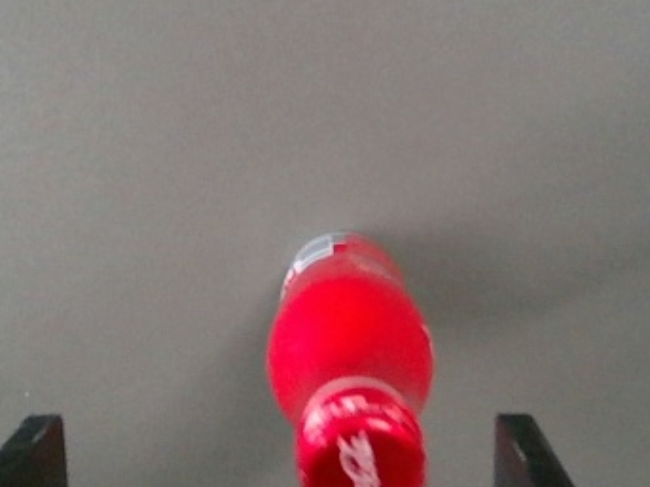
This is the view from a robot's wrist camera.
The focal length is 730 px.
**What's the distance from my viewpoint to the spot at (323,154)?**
31.9 cm

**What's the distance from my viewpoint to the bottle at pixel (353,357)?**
19.5 cm

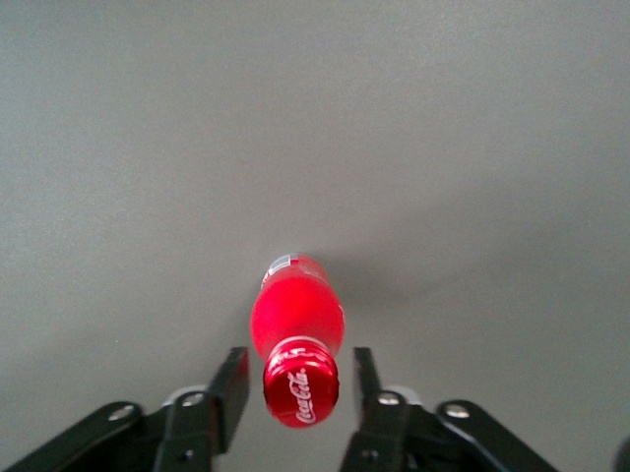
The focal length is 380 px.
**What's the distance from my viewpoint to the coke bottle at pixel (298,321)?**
16.1 cm

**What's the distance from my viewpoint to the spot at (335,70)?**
29.4 cm

